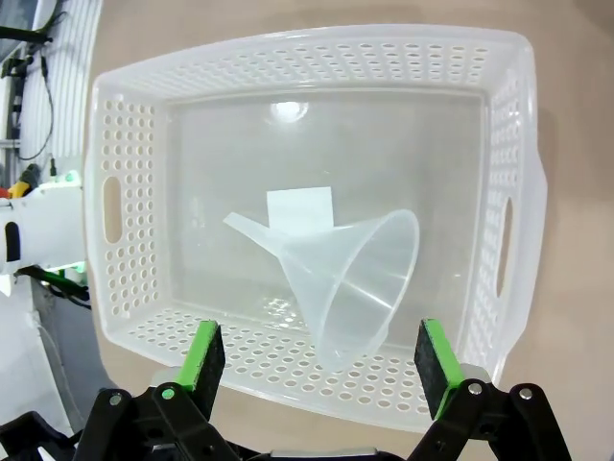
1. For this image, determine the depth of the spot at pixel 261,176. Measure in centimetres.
Approx. 26.0 centimetres.
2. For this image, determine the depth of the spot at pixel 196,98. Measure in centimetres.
Approx. 26.6 centimetres.
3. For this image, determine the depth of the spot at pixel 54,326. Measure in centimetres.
Approx. 203.8 centimetres.
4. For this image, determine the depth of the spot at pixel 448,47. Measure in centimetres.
Approx. 14.5 centimetres.
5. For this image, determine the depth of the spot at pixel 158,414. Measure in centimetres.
Approx. 8.5 centimetres.
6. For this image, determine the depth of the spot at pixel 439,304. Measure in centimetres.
Approx. 23.0 centimetres.
